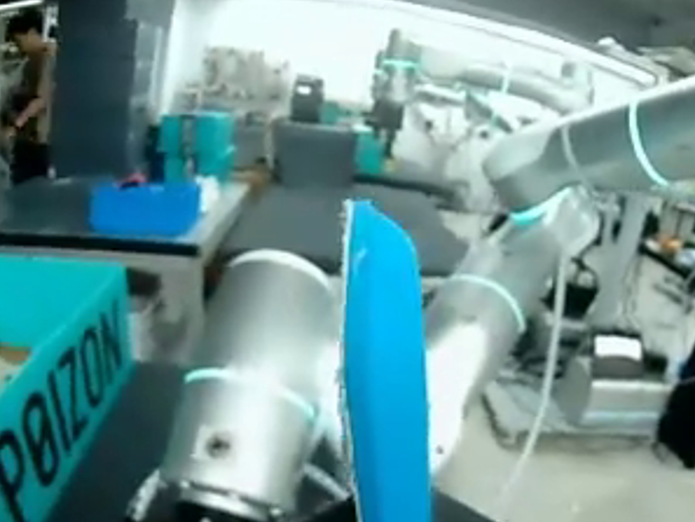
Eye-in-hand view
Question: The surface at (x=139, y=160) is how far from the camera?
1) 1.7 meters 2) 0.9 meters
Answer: 1

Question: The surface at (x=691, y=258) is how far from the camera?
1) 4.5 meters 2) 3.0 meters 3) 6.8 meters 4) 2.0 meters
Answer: 4

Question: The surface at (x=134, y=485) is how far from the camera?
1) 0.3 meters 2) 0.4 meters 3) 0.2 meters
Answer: 2

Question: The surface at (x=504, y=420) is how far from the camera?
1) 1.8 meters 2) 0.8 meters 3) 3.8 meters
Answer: 1

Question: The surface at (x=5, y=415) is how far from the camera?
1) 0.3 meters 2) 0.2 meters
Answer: 1

